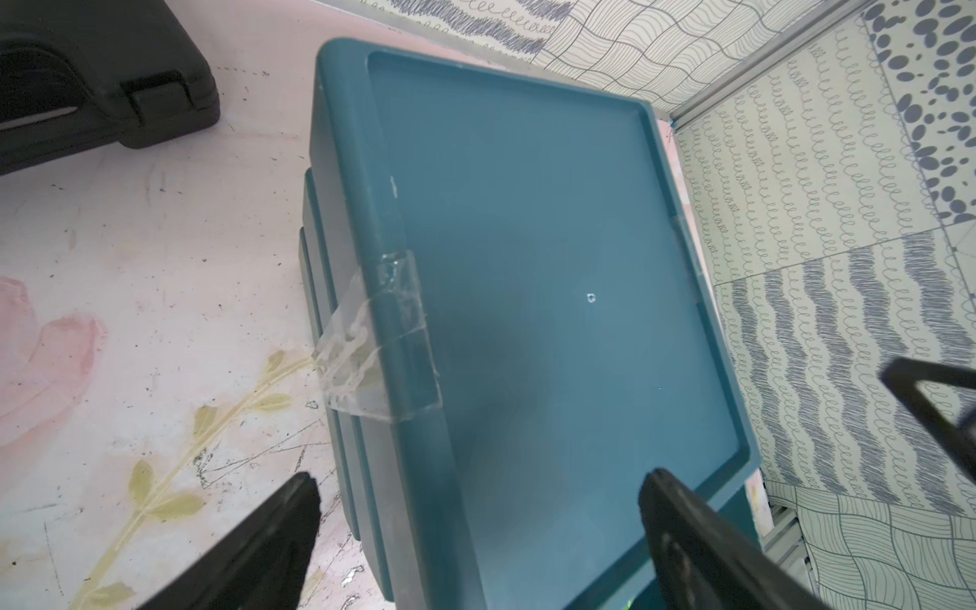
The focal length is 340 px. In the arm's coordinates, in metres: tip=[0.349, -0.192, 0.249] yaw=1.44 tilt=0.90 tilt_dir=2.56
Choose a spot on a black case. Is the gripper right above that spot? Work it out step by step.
Black case: at (107, 58)
Spot straight below the gripper: (464, 484)
Gap right in the image: about -0.179 m
Gap up in the image: about 0.220 m
Image right, in the arm's axes = (cos(yaw), sin(yaw)) = (cos(1.44), sin(1.44)) = (0.130, 0.991)
Image up, in the arm's axes = (-sin(yaw), cos(yaw)) = (-0.991, 0.130)
Move = gap right * image right + gap up * image up = -0.179 * (0.130, 0.991) + 0.220 * (-0.991, 0.130) = (-0.241, -0.149) m
Target = tip + move = (0.349, -0.192) + (-0.241, -0.149) = (0.108, -0.341) m
Distance to move = sqrt((-0.241)^2 + (-0.149)^2) = 0.283 m
Lined up (within 0.02 m)? 0.283 >= 0.02, so no
